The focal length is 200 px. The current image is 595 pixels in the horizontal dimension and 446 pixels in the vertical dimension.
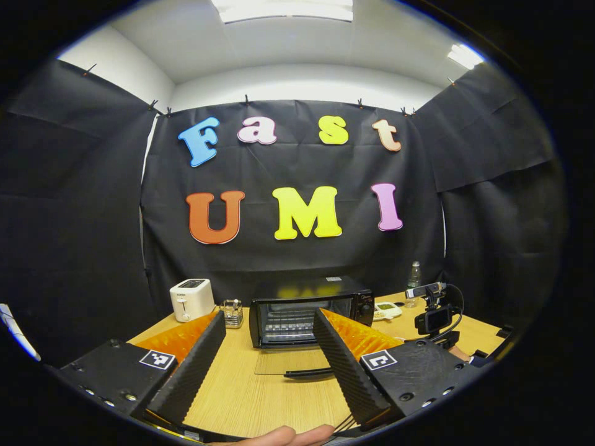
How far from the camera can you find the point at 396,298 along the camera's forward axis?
28.64 inches

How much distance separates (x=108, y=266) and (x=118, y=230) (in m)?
0.192

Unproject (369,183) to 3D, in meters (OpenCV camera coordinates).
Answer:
(0.378, -0.231, 0.971)

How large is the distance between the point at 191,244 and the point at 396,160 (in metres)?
1.210

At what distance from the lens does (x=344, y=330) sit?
0.345 feet

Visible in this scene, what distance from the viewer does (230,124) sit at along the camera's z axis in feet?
3.099

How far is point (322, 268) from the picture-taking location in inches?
34.88

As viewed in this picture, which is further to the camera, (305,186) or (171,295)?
(305,186)

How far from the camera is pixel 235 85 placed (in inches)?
41.14

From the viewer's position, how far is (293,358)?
0.386 metres

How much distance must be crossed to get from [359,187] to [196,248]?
871 millimetres

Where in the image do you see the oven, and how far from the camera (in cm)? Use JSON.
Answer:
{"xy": [307, 310], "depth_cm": 61.5}

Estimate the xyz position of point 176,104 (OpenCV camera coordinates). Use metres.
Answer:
(-0.826, -0.986, 0.980)

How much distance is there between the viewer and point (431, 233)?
0.942 meters

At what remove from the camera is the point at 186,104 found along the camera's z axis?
38.97 inches

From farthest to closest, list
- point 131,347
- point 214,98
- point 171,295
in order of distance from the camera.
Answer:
1. point 214,98
2. point 171,295
3. point 131,347

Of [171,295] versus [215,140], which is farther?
[215,140]

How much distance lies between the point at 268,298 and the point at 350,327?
14.32 inches
